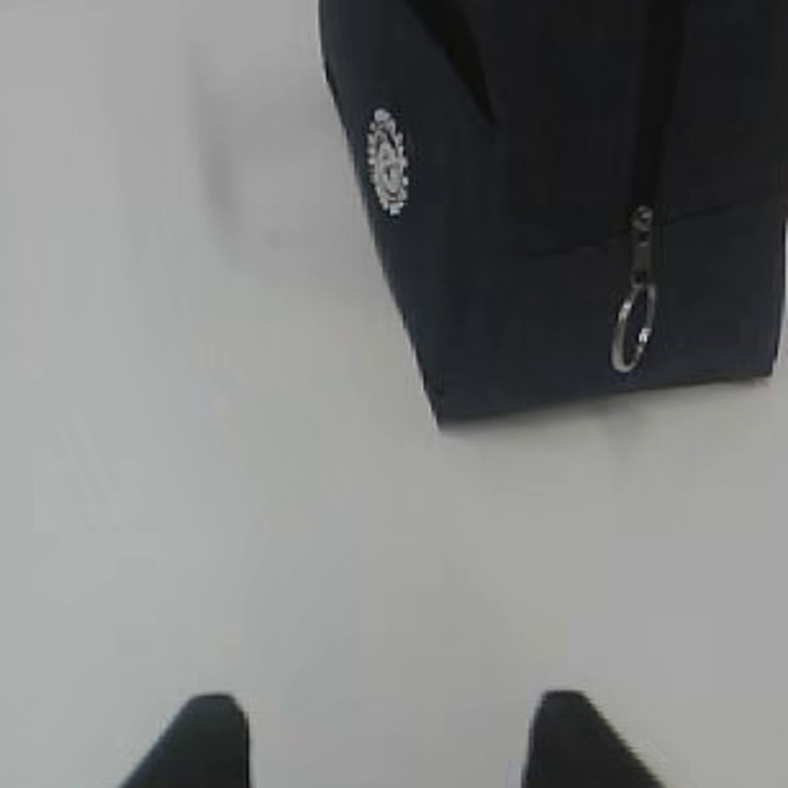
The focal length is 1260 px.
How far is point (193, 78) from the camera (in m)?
0.533
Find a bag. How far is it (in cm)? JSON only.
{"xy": [576, 62], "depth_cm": 31.3}
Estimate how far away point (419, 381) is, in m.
0.432
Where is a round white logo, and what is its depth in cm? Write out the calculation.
Pixel: (388, 147)
Edges: (383, 111), (392, 213)
Apparent span = √((392 - 383)² + (213 - 111)²) = 102 px
True span ≈ 3.3 cm
Depth = focal length · true span / apparent span = 1260 · 3.3 / 102 = 40.8 cm
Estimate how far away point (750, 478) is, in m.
0.404
